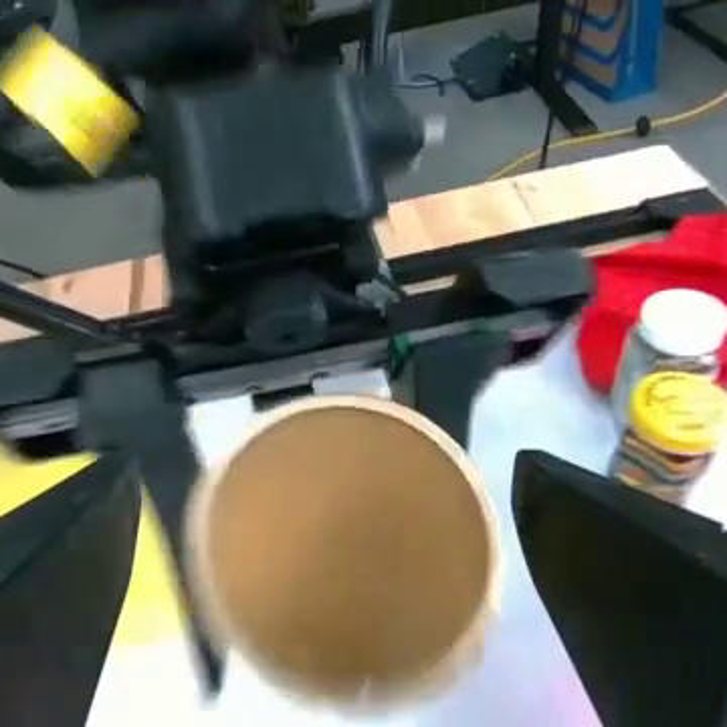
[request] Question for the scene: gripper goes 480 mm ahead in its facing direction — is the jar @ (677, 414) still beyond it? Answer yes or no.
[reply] no
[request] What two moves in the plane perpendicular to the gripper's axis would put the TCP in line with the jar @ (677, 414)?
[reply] 202 mm right / 88 mm down
